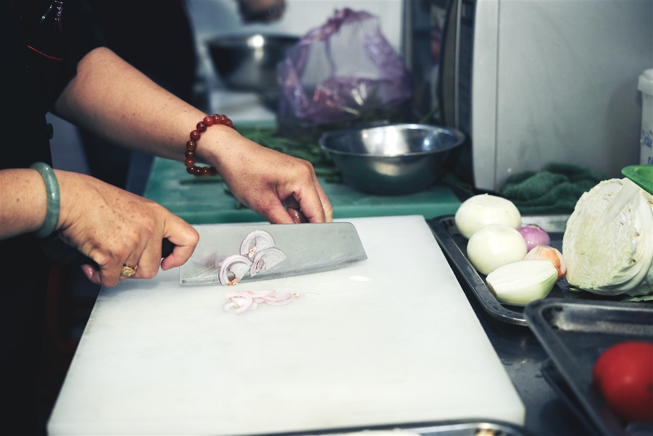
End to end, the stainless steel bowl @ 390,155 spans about 20.1 centimetres.
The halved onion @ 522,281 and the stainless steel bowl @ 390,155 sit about 34.0 centimetres from each other.
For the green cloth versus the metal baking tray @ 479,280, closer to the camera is the metal baking tray.
